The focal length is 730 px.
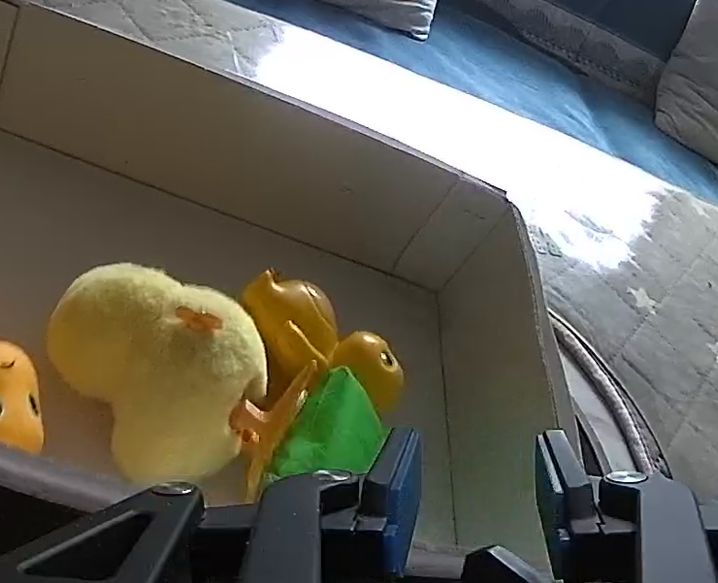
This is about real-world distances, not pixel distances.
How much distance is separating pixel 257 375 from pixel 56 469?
0.084 meters

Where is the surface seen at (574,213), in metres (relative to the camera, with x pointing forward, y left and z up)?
(0.497, -0.153, 0.055)

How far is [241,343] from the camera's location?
22.0 cm

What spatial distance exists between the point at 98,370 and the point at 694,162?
179.5 centimetres

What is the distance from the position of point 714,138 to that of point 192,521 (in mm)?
1989

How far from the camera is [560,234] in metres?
0.467

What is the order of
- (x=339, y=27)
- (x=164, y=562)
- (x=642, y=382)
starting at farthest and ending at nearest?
(x=339, y=27), (x=642, y=382), (x=164, y=562)

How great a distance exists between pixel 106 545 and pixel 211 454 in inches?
4.99

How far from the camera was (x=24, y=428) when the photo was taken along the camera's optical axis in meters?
0.181

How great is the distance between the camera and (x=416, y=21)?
1.428 metres

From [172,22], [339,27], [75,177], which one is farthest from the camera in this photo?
[339,27]

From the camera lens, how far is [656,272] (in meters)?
0.492

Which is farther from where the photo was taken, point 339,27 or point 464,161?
point 339,27

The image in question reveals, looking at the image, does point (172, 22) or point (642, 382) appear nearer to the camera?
point (642, 382)

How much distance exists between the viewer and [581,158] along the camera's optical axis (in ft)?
1.866

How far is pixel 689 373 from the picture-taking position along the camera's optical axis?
416mm

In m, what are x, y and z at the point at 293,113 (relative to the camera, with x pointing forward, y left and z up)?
(0.300, 0.029, 0.075)

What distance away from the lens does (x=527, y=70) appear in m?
1.604

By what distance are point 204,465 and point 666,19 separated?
193.5cm

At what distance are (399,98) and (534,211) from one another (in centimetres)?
12.7

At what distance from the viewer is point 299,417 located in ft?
0.762

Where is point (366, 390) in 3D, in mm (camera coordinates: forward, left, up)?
(265, -2, -36)

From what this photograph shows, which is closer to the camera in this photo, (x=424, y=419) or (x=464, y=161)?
(x=424, y=419)
